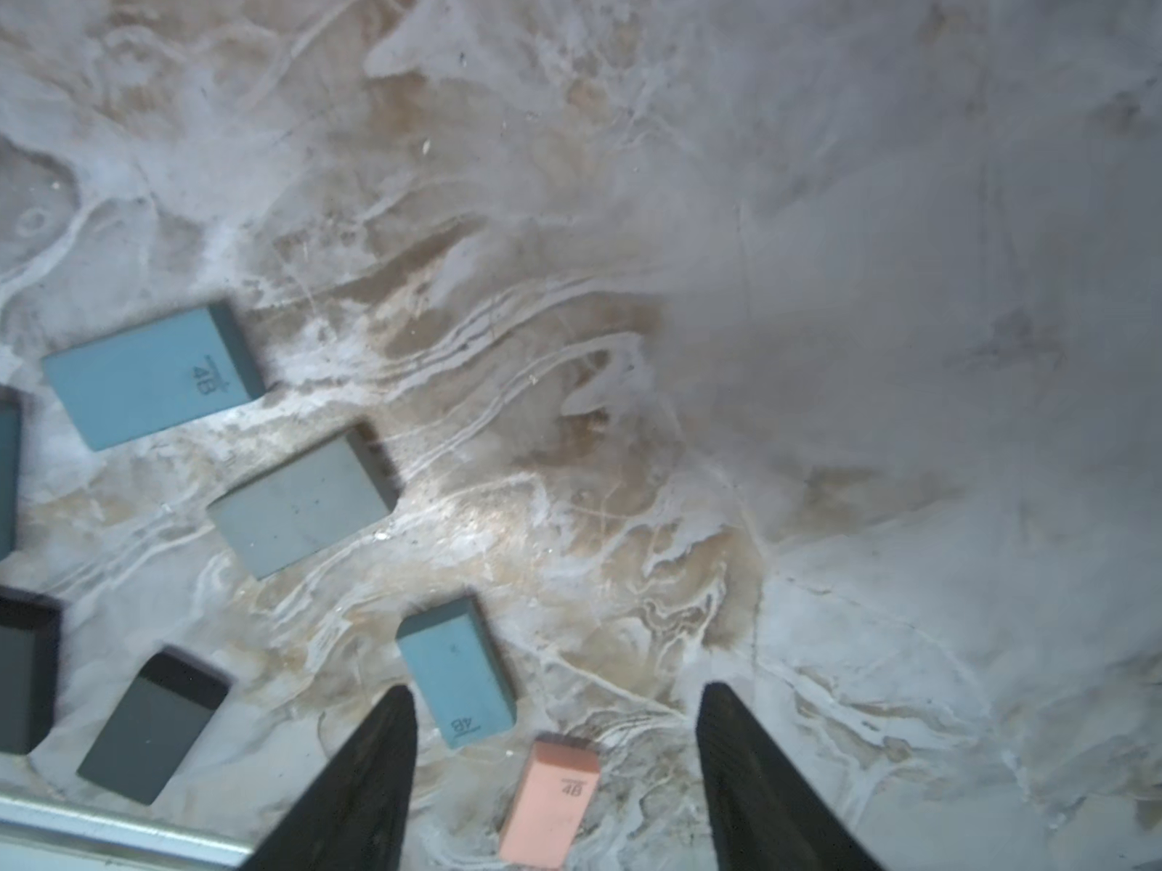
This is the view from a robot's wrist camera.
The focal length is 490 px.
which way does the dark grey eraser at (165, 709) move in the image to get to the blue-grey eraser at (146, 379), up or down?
up
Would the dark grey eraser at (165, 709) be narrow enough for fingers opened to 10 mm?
no
